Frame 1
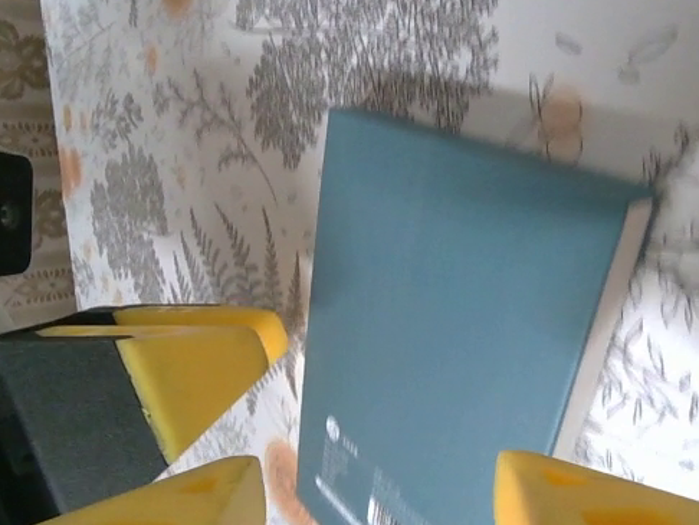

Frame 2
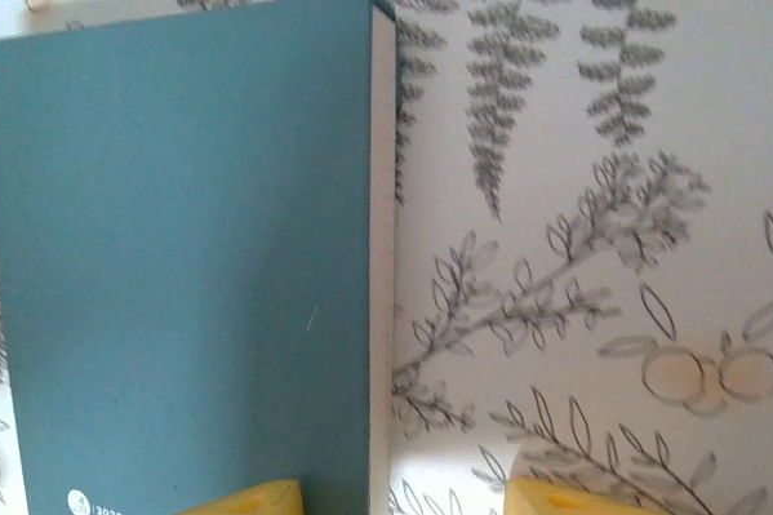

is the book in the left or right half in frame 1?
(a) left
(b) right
(b) right

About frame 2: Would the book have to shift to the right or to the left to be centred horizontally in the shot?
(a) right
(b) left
(a) right

